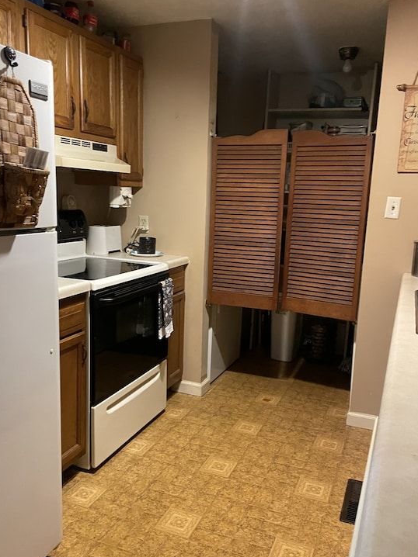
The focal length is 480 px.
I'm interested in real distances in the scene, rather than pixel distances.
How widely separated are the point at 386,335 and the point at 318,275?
0.53 meters

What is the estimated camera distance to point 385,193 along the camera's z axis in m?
2.65

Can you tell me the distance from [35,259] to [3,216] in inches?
7.8

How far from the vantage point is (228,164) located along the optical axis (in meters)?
3.04

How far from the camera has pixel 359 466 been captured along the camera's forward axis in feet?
7.95

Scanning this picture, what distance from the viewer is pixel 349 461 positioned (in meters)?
2.48

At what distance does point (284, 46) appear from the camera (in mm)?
3300

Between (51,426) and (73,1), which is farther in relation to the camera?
(73,1)

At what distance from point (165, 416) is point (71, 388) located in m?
0.98

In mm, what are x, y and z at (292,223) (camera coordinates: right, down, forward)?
(516, -339, 2963)

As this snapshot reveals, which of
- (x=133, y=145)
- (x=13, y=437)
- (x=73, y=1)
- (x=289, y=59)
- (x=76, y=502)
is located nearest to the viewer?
(x=13, y=437)

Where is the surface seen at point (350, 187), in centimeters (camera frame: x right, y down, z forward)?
(82, -53, 278)

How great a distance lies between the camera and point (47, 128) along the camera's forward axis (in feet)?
4.90

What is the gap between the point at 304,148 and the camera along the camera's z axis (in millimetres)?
2879

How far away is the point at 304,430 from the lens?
9.14 ft

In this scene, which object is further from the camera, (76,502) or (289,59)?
(289,59)

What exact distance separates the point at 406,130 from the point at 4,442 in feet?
7.81

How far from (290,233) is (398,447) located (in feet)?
7.44

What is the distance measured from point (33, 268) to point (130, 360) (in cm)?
111

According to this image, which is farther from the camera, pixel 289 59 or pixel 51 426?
pixel 289 59

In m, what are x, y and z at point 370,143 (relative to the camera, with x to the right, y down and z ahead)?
(0.90, -0.76, 2.69)

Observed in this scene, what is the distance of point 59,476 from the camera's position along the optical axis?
5.64 feet

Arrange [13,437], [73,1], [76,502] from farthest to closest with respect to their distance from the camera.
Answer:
[73,1]
[76,502]
[13,437]
